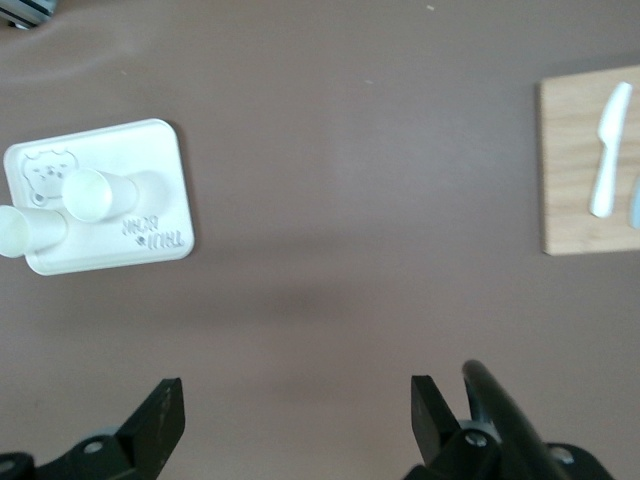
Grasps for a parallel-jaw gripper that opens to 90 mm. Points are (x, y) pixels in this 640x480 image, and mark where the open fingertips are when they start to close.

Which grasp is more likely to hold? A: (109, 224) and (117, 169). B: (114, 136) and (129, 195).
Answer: A

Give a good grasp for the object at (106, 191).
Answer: [[98, 164], [102, 224]]

